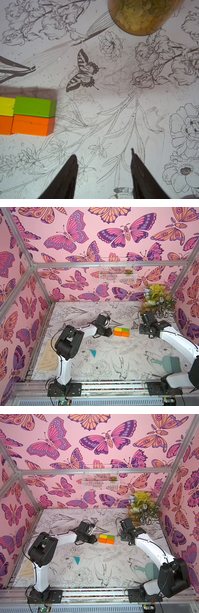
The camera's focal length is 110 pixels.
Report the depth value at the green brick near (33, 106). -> roughly 7.7 inches
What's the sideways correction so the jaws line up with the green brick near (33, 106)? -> left 4.9 inches
